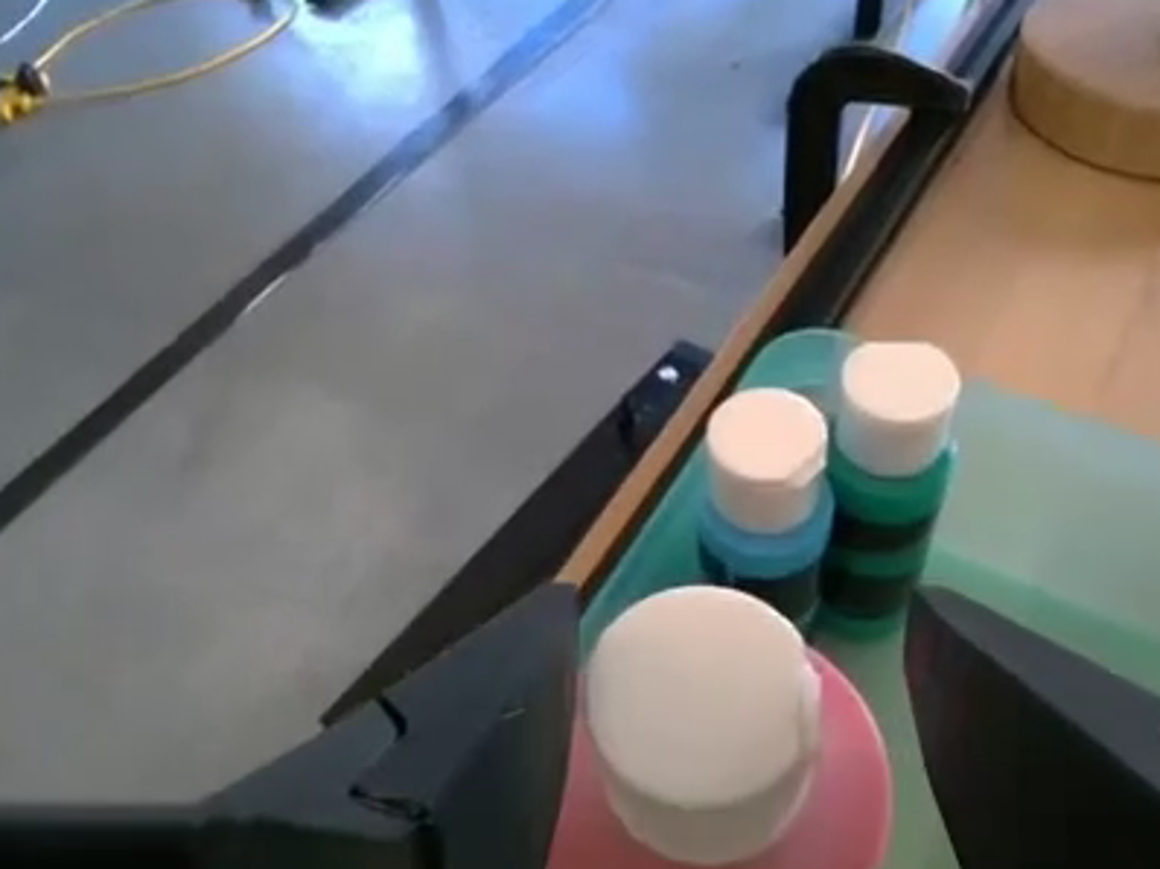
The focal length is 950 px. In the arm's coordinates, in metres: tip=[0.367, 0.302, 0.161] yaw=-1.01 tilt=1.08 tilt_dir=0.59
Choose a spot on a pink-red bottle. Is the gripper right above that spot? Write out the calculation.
Pink-red bottle: at (715, 800)
Where the gripper would land: (740, 628)
Gap right in the image ≈ -0.004 m
Gap up in the image ≈ -0.019 m
Image right, in the arm's axes = (cos(yaw), sin(yaw)) = (cos(-1.01), sin(-1.01)) = (0.532, -0.847)
Image up, in the arm's axes = (-sin(yaw), cos(yaw)) = (0.847, 0.532)
Move = gap right × image right + gap up × image up = -0.004 × (0.532, -0.847) + (-0.019) × (0.847, 0.532) = (-0.018, -0.007) m
Target = tip + move = (0.367, 0.302) + (-0.018, -0.007) = (0.349, 0.295) m
Distance to move = √((-0.018)² + (-0.007)²) = 0.019 m
Lined up (within 0.02 m)? 0.019 < 0.02, so yes
